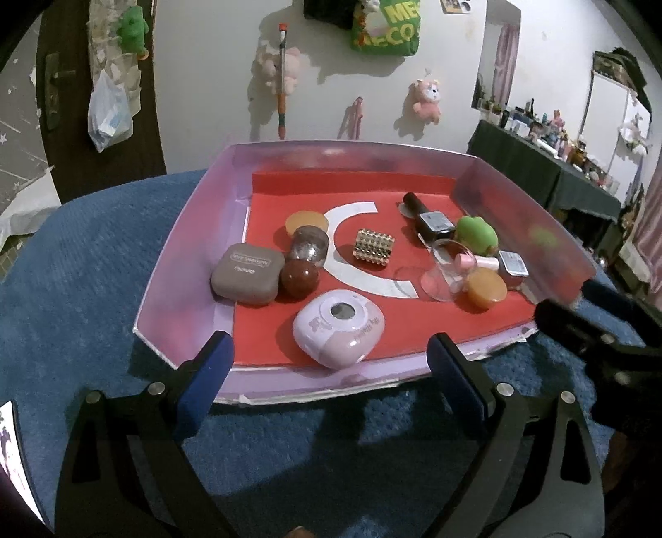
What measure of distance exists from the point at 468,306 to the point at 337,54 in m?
1.270

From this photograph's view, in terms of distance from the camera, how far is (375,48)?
2.692ft

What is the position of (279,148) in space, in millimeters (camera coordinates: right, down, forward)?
(-51, -121, 244)

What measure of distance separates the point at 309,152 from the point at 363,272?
0.143m

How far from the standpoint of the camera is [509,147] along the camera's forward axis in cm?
99.3

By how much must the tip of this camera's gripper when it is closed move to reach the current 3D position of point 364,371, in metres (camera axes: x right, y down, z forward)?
(0.021, 0.029, 0.011)

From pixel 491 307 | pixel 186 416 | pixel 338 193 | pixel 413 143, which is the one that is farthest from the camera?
pixel 413 143

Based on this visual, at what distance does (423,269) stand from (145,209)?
12.91 inches

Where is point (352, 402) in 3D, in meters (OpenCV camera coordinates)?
(0.013, 0.078, 0.129)

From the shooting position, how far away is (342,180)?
27.9 cm

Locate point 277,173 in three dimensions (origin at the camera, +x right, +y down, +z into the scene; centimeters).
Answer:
(-5.5, -9.8, 26.1)

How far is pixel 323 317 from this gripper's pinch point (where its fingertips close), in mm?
9

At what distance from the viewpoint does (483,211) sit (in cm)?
28.5

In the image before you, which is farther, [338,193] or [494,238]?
[338,193]

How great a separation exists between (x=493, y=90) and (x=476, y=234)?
1602mm

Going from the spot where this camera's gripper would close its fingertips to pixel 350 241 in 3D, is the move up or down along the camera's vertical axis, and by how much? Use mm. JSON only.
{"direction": "up", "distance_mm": 55}

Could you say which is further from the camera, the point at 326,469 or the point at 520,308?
the point at 520,308

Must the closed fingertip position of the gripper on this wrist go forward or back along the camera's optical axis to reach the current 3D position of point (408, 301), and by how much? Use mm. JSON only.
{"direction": "forward", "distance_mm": 55}

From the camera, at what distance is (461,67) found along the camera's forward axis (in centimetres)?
95.4

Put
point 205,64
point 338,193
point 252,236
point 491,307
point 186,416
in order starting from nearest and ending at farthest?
point 186,416, point 491,307, point 252,236, point 338,193, point 205,64

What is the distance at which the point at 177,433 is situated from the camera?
0.054 metres

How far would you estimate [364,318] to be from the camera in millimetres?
139

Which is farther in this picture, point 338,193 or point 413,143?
point 413,143

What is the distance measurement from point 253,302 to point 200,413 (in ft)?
0.325

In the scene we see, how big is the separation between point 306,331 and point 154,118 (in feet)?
4.707

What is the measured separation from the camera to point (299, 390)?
130mm

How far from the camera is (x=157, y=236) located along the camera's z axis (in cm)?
22.1
